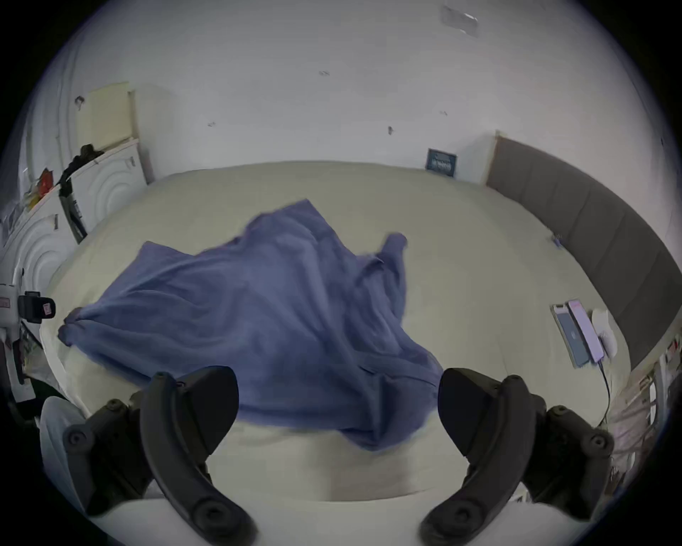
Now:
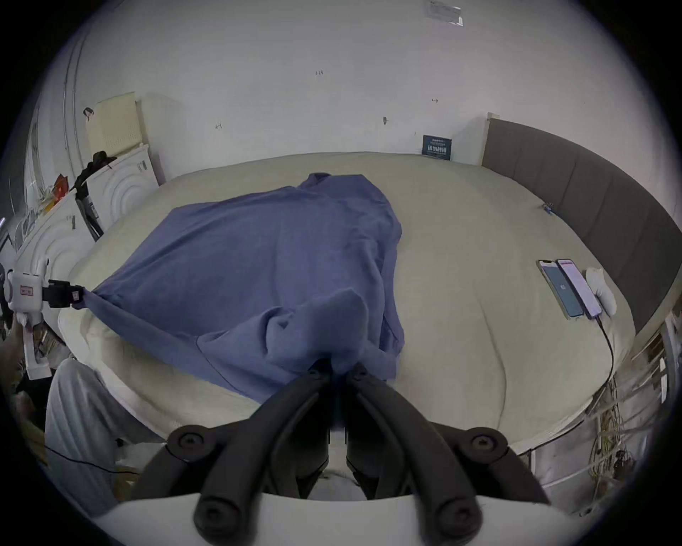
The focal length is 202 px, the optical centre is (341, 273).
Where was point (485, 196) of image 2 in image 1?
[497, 229]
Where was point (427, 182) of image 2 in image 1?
[439, 210]
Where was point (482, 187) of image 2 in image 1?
[493, 217]
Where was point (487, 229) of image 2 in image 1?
[503, 277]
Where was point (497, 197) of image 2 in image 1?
[508, 231]
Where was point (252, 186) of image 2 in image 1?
[246, 203]
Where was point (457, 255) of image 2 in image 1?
[479, 315]
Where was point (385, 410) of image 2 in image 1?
on the gripper
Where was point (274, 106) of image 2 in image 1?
[273, 106]
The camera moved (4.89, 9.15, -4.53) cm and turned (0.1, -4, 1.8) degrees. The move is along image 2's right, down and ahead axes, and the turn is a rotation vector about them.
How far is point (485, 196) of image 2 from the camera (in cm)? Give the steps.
Match in image 1: (497, 229)
Lens distortion: too large to triangulate
Depth ≈ 48.0 cm
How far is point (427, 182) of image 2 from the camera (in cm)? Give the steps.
Match in image 1: (439, 210)
Lens distortion: too large to triangulate
Depth ≈ 54.7 cm
